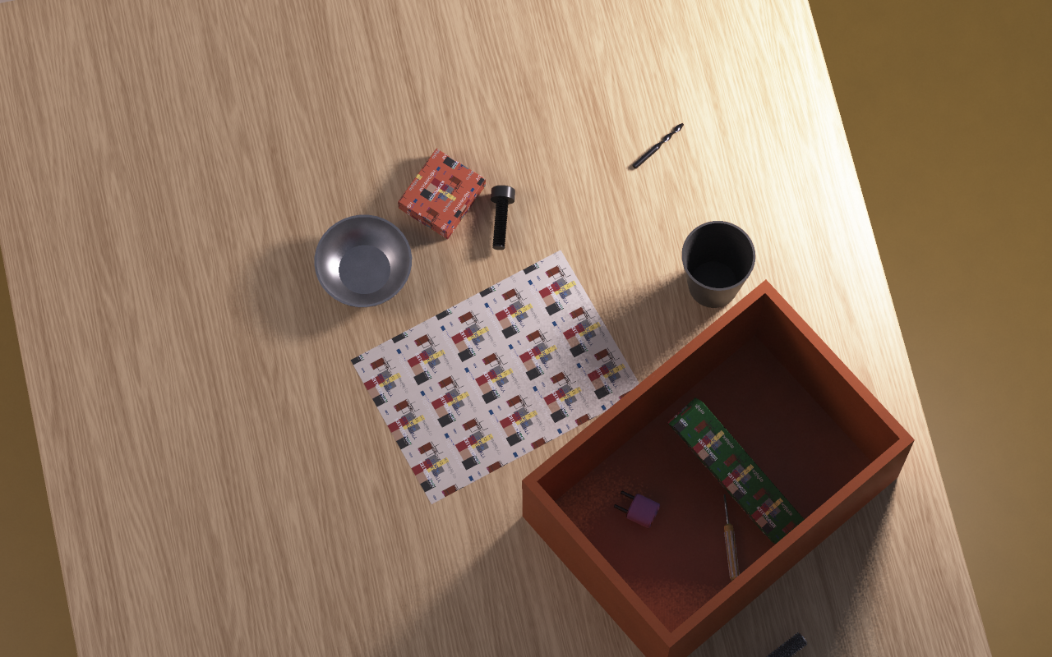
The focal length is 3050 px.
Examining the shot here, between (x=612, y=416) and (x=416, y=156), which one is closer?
(x=612, y=416)

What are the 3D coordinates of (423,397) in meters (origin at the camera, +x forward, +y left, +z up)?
(3.753, 0.126, -0.085)

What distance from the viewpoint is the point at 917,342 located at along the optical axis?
4.746 metres

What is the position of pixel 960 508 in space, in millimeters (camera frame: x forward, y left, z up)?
(4665, -664, -276)

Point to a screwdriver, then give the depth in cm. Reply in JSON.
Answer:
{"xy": [731, 546], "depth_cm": 368.1}

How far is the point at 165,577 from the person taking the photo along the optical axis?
3685mm

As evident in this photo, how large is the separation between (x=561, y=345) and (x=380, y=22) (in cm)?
49.0

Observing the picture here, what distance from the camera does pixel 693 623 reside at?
349.4 cm

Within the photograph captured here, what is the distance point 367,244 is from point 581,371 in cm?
31.3

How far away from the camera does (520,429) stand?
3740 millimetres

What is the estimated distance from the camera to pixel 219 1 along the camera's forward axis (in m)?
3.915

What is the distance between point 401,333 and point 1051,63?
1552 mm

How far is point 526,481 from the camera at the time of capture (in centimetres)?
354.5

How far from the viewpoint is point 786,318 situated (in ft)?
11.849

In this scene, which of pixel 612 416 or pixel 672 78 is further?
pixel 672 78

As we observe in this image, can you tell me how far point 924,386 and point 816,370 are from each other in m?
1.101

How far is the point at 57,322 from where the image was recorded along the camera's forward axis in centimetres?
378.3
